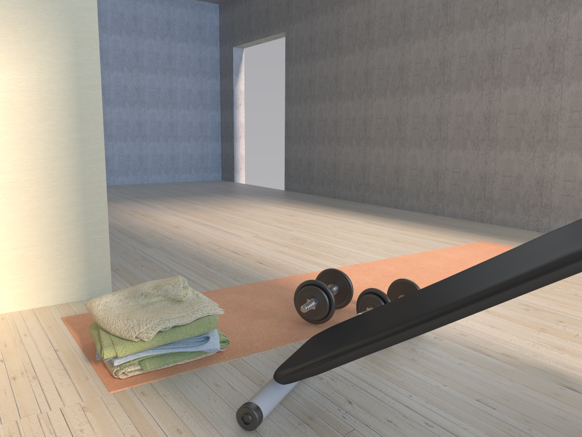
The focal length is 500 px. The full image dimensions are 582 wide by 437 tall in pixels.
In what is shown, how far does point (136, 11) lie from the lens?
7243 mm

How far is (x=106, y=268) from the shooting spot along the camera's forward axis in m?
2.28

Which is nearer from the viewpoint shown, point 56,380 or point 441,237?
point 56,380

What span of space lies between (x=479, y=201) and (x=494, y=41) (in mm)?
1315

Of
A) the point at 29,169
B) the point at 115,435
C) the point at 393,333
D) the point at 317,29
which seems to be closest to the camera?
the point at 393,333

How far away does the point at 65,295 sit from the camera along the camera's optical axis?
2.20 meters

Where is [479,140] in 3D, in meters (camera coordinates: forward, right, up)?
(4.29, 1.61, 0.66)

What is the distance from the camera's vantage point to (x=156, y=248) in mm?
3275

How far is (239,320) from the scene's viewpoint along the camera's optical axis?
6.58 feet

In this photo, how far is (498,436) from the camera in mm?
1242

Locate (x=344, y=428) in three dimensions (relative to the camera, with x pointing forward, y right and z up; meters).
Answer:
(1.27, 0.13, -0.53)

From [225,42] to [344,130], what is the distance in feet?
10.4

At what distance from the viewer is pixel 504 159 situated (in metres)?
4.12

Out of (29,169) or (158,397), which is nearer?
(158,397)

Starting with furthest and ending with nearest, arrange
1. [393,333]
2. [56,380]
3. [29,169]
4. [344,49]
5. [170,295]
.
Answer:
1. [344,49]
2. [29,169]
3. [170,295]
4. [56,380]
5. [393,333]

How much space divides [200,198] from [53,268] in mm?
3728

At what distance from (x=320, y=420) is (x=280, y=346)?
0.48 meters

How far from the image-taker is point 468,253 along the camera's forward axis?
3.19 meters

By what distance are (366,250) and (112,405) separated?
7.08 feet

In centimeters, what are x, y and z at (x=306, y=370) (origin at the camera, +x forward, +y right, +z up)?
(123, 4, -37)

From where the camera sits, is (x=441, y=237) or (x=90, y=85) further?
(x=441, y=237)

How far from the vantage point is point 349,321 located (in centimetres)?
147

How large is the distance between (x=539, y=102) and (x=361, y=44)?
2153mm
